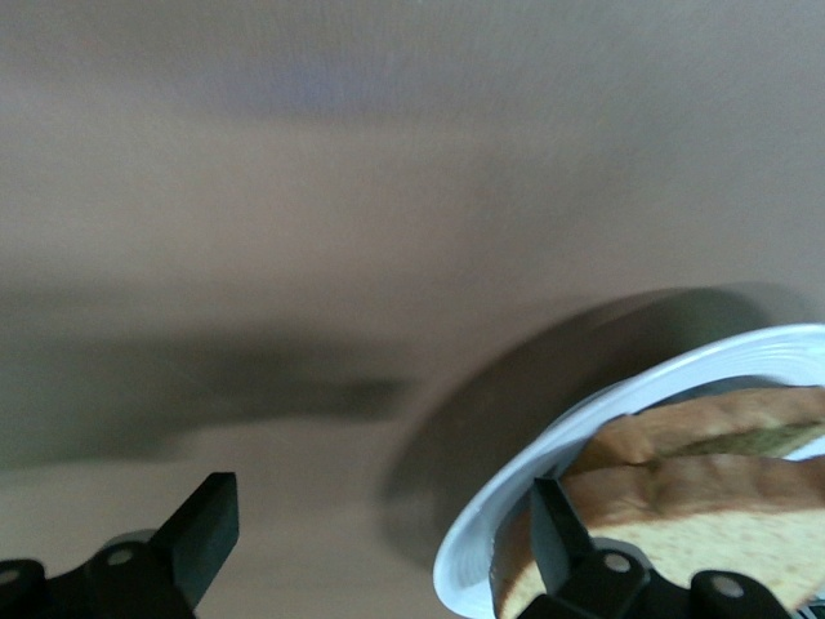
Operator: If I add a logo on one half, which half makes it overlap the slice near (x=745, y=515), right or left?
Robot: Right
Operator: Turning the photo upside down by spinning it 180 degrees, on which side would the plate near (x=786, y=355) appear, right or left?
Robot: Left
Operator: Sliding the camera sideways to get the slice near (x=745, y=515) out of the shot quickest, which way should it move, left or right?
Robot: Left
